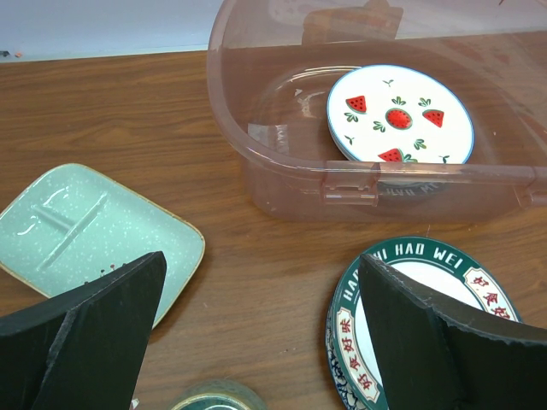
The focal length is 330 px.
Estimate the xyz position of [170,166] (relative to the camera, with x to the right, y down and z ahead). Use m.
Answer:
(-0.141, -0.054, 0.432)

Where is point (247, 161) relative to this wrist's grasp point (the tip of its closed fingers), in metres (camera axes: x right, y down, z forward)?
(-0.019, -0.065, 0.142)

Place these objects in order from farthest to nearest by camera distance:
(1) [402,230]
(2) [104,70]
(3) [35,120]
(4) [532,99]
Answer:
(4) [532,99] > (2) [104,70] > (3) [35,120] > (1) [402,230]

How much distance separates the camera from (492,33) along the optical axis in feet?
1.52

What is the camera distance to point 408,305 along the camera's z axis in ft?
0.31

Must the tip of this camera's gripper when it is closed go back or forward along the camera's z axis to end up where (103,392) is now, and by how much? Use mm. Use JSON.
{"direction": "back", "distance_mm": 53}

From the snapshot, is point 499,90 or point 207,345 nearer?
point 207,345

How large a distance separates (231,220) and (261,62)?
0.752ft

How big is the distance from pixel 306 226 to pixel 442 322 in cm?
33.2

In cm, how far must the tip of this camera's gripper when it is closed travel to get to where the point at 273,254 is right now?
24.3

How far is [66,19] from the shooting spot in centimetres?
48.5

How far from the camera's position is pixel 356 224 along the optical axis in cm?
41.7

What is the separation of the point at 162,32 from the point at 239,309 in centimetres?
45.1

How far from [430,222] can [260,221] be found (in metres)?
0.22

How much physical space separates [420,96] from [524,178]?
264 mm

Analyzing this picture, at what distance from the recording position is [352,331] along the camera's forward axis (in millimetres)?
333

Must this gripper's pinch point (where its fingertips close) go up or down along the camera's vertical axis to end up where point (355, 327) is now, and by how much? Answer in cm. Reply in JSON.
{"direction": "down", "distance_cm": 9.7}

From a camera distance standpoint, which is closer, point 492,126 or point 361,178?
point 361,178

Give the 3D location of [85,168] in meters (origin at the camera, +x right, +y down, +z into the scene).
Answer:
(-0.229, -0.046, 0.392)

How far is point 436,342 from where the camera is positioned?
0.254ft

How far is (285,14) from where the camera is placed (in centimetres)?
43.6

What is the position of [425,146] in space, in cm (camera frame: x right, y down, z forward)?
(19.9, -8.4, 45.2)

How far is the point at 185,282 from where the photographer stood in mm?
350

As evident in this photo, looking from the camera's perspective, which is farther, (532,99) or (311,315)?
(532,99)

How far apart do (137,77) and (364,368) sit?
492 millimetres

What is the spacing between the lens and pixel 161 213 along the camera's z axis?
38.0 cm

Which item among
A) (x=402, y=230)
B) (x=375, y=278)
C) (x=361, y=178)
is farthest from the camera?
(x=402, y=230)
